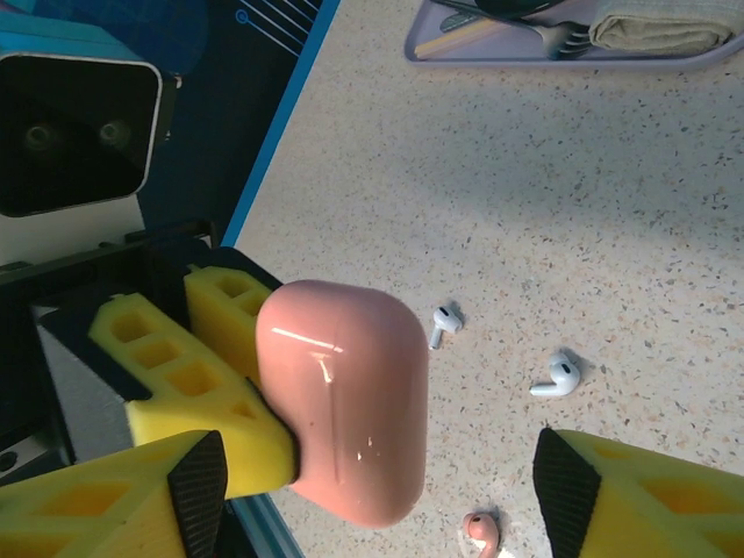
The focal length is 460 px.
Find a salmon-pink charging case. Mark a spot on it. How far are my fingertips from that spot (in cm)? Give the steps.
Where the fingertips would meet: at (380, 452), depth ~ 9.3 cm
Salmon-pink charging case: at (342, 349), depth ~ 9.3 cm
Forward = object depth - fingertip depth = 9.3 - 9.3 = 0.0 cm
Right of the fingertips ~ -0.8 cm
Down from the fingertips ~ -2.1 cm
Total distance = sqrt(forward**2 + right**2 + down**2) = sqrt(0.0**2 + (-0.8)**2 + (-2.1)**2) = 2.2 cm
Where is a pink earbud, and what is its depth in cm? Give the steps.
Position in the image: (479, 526)
Edges: (467, 535), (499, 535)
Size in pixels = 499 - 467 = 32 px
Real size ~ 1.8 cm
Distance from the camera = focal length * real size / size in pixels = 460 * 1.8 / 32 = 25.9 cm
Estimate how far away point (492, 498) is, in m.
0.277
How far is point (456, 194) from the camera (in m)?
0.368
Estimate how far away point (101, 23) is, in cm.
54.8
